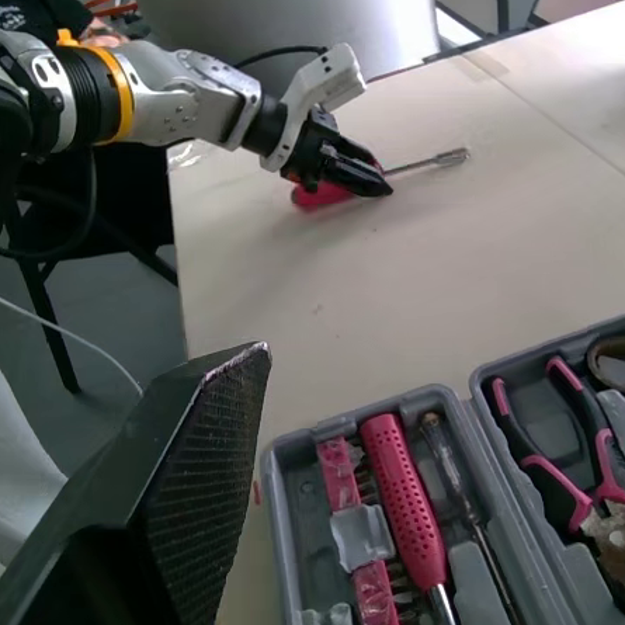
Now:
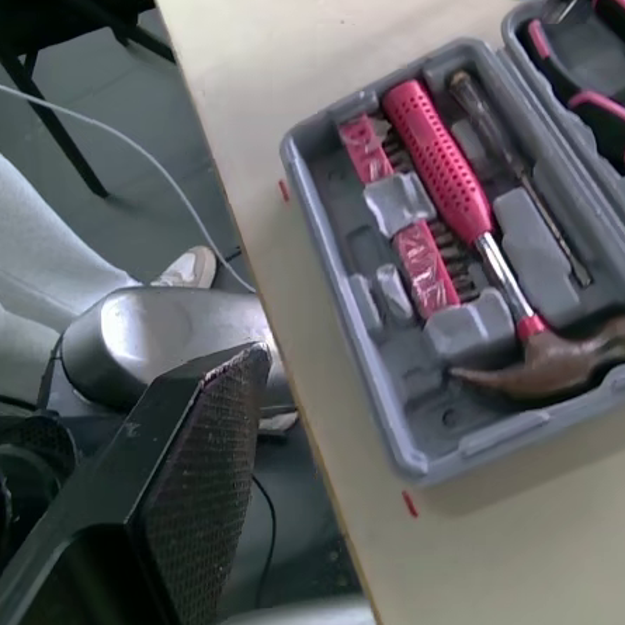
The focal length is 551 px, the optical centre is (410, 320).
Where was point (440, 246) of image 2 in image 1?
[395, 591]
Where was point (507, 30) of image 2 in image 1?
[474, 384]
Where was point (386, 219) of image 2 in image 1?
[348, 552]
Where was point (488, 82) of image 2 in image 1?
[454, 429]
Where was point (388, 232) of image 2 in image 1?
[348, 566]
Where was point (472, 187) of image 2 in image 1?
[431, 533]
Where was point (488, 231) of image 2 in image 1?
[441, 582]
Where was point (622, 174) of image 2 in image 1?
[566, 544]
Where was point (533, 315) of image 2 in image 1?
out of view
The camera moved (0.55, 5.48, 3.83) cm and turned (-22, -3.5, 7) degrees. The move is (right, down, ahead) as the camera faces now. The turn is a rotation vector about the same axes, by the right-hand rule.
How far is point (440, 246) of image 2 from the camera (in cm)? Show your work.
Match in image 1: (395, 591)
Lens distortion: small
Without the rotation = (395, 591) rotated by (22, 3.5, -7) degrees = (446, 359)
Shift in y = 359 - 246 = 113 px
Pixels from centre = 359 - 320 = 39 px
Depth = (focal length * move down - pixels from centre * move ahead) / shift = (551 * 5.48 - 39 * 3.83) / 113 = (3019.48 - 149.37) / 113 = 2870.11 / 113 = 25.4 cm
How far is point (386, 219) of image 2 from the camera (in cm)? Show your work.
Match in image 1: (348, 552)
Lens distortion: small
Without the rotation = (348, 552) rotated by (22, 3.5, -7) degrees = (400, 331)
Shift in y = 331 - 219 = 112 px
Pixels from centre = 331 - 320 = 11 px
Depth = (focal length * move down - pixels from centre * move ahead) / shift = (551 * 5.48 - 11 * 3.83) / 112 = (3019.48 - 42.13) / 112 = 2977.35 / 112 = 26.6 cm
